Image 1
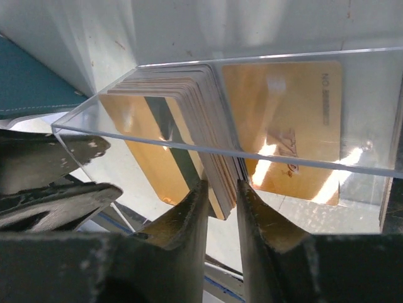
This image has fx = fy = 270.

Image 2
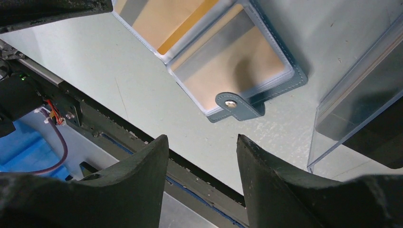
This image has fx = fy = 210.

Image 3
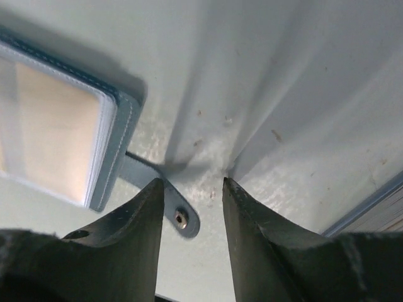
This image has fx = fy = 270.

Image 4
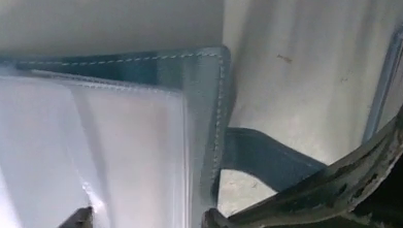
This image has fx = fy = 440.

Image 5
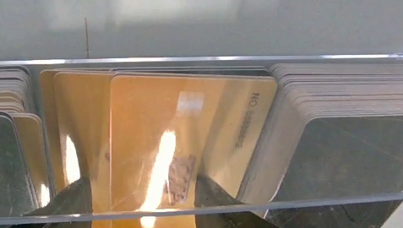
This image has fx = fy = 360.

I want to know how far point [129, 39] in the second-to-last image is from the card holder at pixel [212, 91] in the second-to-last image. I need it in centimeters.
4.0 cm.
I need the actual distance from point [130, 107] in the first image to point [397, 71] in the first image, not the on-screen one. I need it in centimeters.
11.3 cm.
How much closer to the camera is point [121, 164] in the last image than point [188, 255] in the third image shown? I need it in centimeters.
8.1 cm.
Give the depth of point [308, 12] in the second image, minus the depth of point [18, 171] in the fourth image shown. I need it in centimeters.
-4.4 cm.
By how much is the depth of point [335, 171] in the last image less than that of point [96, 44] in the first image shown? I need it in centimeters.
4.5 cm.
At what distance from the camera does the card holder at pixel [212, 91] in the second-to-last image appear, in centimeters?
18.1 cm.
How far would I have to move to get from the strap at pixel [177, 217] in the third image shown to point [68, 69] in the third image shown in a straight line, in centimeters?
10.6 cm.
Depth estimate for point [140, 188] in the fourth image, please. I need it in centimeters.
18.0 cm.
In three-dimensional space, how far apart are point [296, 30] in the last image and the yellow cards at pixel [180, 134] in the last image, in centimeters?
5.2 cm.
